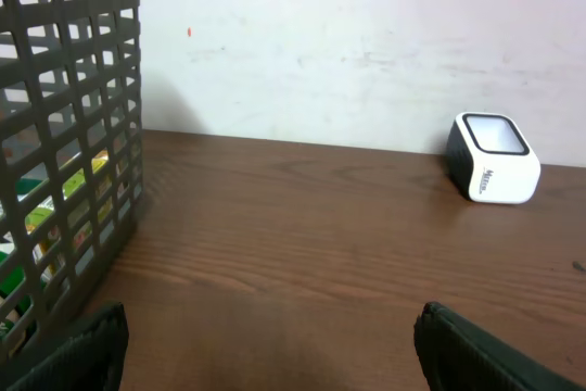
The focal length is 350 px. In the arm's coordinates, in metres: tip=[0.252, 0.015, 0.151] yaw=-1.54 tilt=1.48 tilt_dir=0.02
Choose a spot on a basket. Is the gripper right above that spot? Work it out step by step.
Basket: at (32, 82)
Where the gripper would land: below the picture
Error right in the picture ≈ -0.123 m
Error up in the picture ≈ 0.120 m
Picture right, in the arm's axes = (cos(yaw), sin(yaw)) = (cos(-1.54), sin(-1.54)) = (0.031, -1.000)
Picture up, in the arm's axes = (-sin(yaw), cos(yaw)) = (1.000, 0.031)
Move = error right × picture right + error up × picture up = -0.123 × (0.031, -1.000) + 0.120 × (1.000, 0.031) = (0.116, 0.127) m
Goal = tip + move = (0.252, 0.015) + (0.116, 0.127) = (0.368, 0.142) m
Length of the move = √(0.116² + 0.127²) = 0.172 m
Lined up (within 0.02 m)? 0.172 ≥ 0.02, so no
